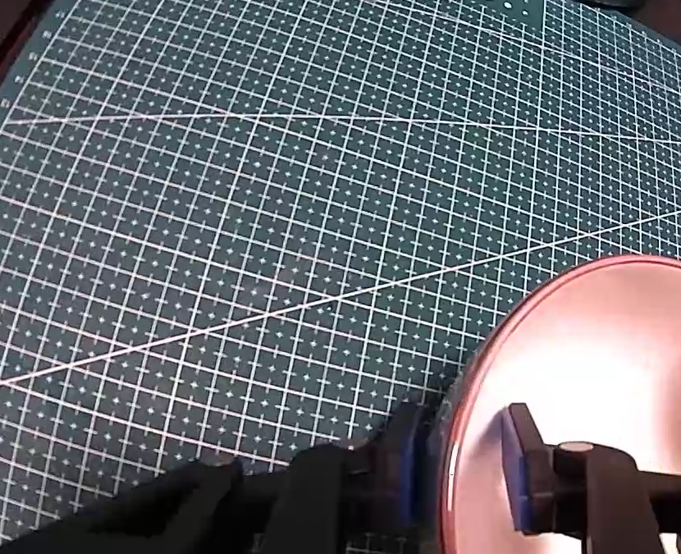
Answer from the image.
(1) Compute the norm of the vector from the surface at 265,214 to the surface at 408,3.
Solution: approx. 11.3 centimetres
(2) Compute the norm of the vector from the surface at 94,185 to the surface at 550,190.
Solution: approx. 15.8 centimetres
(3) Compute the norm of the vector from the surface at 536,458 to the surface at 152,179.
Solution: approx. 13.6 centimetres
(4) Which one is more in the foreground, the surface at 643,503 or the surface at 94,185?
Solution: the surface at 643,503
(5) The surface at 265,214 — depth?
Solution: approx. 18.5 centimetres
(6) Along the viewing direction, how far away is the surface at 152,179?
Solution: approx. 18.0 centimetres
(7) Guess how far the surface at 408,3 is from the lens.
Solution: approx. 23.0 centimetres
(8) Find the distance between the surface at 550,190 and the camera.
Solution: approx. 21.5 centimetres
